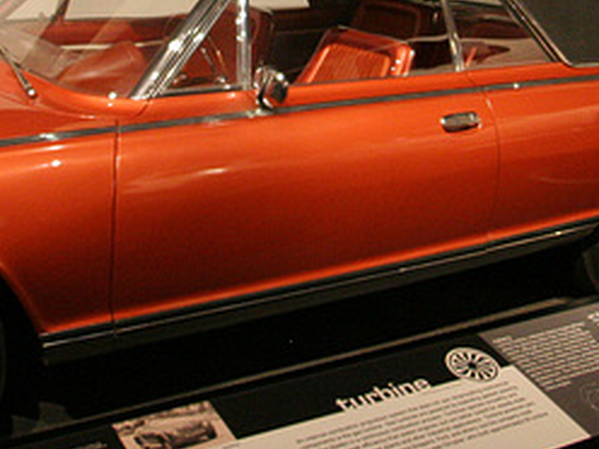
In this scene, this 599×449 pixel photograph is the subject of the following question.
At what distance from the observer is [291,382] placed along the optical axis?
2113mm

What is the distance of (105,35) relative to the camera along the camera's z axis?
3387 millimetres

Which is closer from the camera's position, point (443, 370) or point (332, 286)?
point (443, 370)

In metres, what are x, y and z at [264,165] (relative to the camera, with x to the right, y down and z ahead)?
(-0.09, -0.16, 2.97)

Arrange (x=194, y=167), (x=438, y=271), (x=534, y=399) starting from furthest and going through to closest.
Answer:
1. (x=438, y=271)
2. (x=194, y=167)
3. (x=534, y=399)

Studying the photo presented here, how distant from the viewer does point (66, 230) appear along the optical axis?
268cm

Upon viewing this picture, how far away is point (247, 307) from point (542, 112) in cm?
113

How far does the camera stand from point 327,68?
3.69 m

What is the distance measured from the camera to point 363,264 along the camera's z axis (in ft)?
10.8

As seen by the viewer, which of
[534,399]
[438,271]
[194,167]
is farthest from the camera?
[438,271]

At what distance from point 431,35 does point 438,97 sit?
0.39 m

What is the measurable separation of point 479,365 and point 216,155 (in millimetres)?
960

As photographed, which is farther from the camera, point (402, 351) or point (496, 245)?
point (496, 245)

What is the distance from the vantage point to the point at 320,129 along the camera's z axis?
3.09 m

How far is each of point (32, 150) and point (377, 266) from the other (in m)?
1.14

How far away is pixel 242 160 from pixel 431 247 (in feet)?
2.49

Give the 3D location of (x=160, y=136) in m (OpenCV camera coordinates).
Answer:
(-0.36, -0.23, 2.84)

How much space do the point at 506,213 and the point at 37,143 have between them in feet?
5.05

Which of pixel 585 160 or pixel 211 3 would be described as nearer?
pixel 211 3

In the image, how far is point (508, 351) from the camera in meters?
2.32

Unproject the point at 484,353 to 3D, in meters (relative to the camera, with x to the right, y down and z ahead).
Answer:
(0.36, 0.26, 2.31)

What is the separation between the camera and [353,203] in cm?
317

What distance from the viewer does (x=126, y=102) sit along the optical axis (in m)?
2.88
